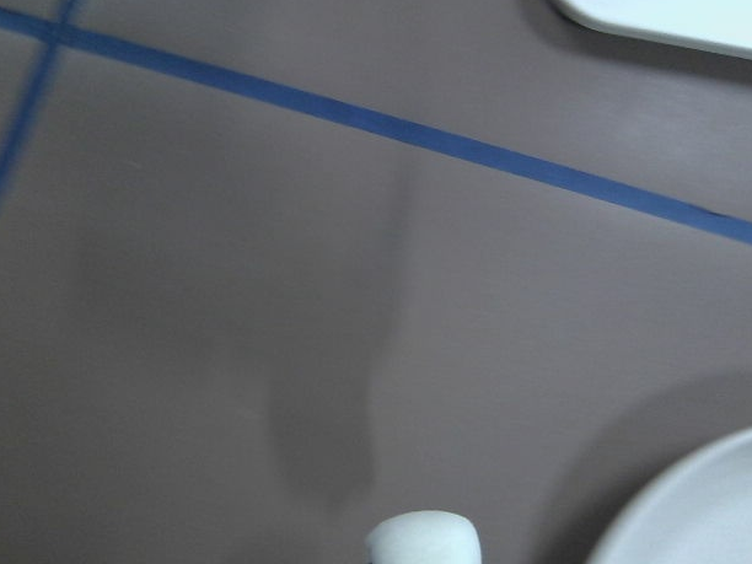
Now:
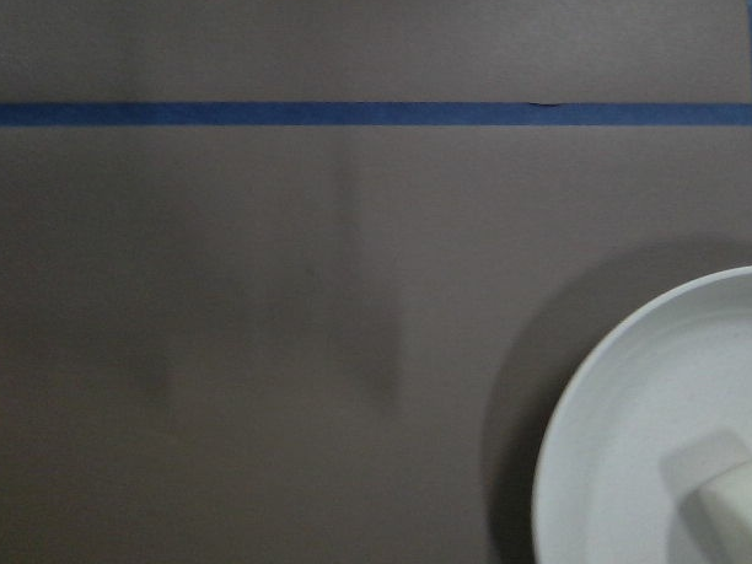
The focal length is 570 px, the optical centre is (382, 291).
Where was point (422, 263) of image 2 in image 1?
[645, 348]
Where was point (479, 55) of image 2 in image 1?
[738, 168]
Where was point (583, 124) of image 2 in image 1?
out of view
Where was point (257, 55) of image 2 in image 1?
[535, 117]
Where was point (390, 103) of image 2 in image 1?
[647, 191]
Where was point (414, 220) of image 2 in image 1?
[647, 305]
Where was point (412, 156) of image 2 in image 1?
[657, 245]
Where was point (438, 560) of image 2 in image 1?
out of view
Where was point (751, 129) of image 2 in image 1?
out of view
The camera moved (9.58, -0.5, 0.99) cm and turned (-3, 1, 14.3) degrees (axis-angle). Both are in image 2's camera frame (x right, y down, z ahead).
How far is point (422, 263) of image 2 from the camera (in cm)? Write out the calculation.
Match in image 1: (645, 348)
Lens distortion: small
With the camera's turn undone = (645, 348) rotated by (3, -1, -14.3) degrees = (635, 253)
Disparity in x = 635 - 422 = 213 px
Pixels from centre = 635 - 382 = 253 px
Depth = (focal length · move right - pixels from centre · move ahead) / disparity = (570 · 9.58 - 253 · 0.99) / 213 = (5460.6 - 250.47) / 213 = 5210.13 / 213 = 24.5 cm
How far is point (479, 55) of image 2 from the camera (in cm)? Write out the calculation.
Match in image 1: (738, 168)
Lens distortion: small
With the camera's turn undone = (738, 168) rotated by (3, -1, -14.3) degrees = (685, 54)
Disparity in x = 685 - 479 = 206 px
Pixels from centre = 685 - 382 = 303 px
Depth = (focal length · move right - pixels from centre · move ahead) / disparity = (570 · 9.58 - 303 · 0.99) / 206 = (5460.6 - 299.97) / 206 = 5160.63 / 206 = 25.1 cm
